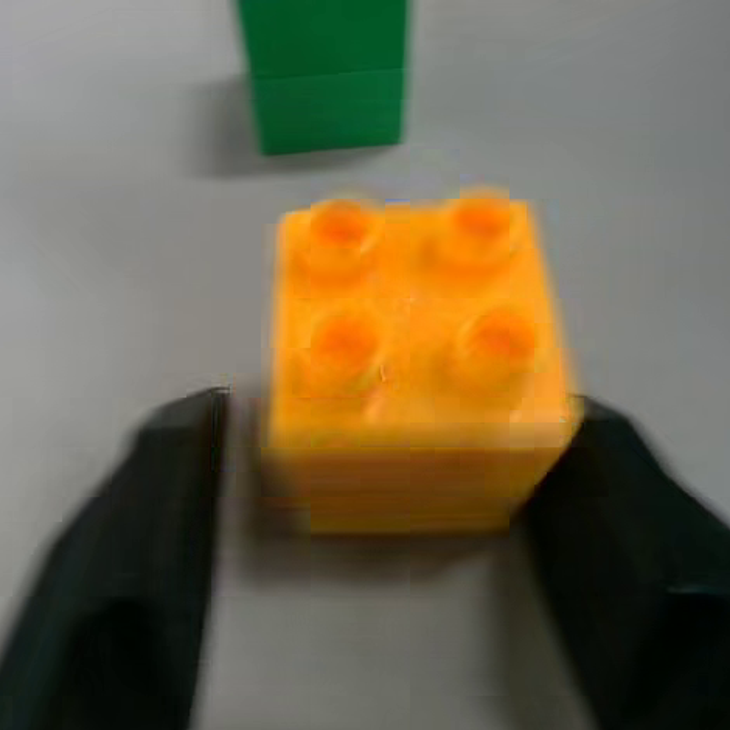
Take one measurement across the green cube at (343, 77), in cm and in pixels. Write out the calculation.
Physical span ~ 3.1 cm
Endpoints: (250, 77), (406, 77)
Apparent span = 406 - 250 = 156 px
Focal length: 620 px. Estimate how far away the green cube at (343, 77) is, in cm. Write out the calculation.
Depth = focal length * physical span / apparent span = 620 * 3.1 / 156 = 12.3 cm
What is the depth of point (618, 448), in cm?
7.3
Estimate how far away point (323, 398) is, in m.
0.07
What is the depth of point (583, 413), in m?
0.08
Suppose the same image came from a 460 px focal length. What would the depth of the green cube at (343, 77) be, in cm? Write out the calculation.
Depth = focal length * physical span / apparent span = 460 * 3.1 / 156 = 9.1 cm
